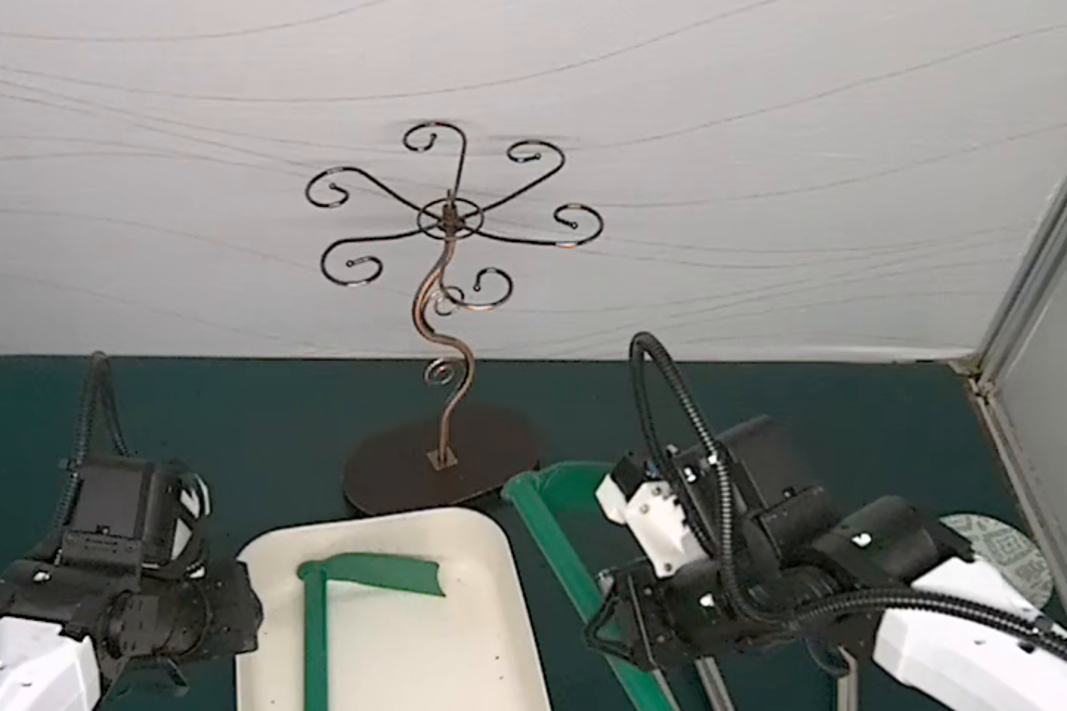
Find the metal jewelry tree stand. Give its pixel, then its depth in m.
(447, 215), 0.909 m
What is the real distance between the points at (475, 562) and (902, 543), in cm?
52.5
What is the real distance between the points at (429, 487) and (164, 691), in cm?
46.0
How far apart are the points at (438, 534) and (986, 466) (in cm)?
61.3
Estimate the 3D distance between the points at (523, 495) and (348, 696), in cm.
25.7
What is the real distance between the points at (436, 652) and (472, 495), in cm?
17.6
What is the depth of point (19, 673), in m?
0.545
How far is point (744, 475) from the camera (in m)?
0.627
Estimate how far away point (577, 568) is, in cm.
82.3
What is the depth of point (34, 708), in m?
0.533
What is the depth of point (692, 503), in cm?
65.3
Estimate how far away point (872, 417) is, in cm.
120.7
